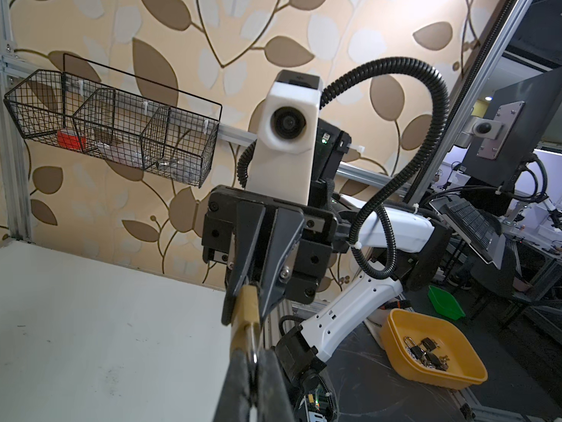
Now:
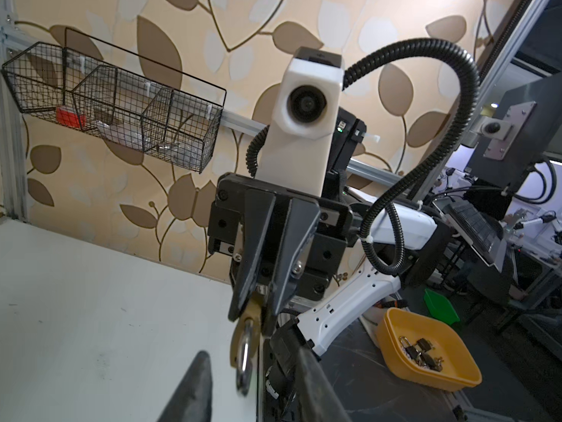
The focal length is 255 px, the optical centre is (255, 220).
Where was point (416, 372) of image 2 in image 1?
[421, 372]
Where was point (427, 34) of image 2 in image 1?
[414, 40]
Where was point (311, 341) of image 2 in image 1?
[314, 348]
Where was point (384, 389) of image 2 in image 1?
[391, 390]
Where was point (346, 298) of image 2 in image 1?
[348, 303]
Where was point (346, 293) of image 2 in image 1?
[348, 298]
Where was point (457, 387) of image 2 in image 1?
[464, 385]
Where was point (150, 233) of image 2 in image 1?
[152, 247]
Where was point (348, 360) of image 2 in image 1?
[354, 363]
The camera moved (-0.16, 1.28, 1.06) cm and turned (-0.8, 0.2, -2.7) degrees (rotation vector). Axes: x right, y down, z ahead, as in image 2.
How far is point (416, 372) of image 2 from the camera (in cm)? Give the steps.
In image 1: (421, 372)
Lens distortion: small, but non-square pixels can throw off triangulation
Depth ~ 61.6 cm
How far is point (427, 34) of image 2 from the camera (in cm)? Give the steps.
In image 1: (414, 40)
Lens distortion: small, but non-square pixels can throw off triangulation
Depth ~ 54.0 cm
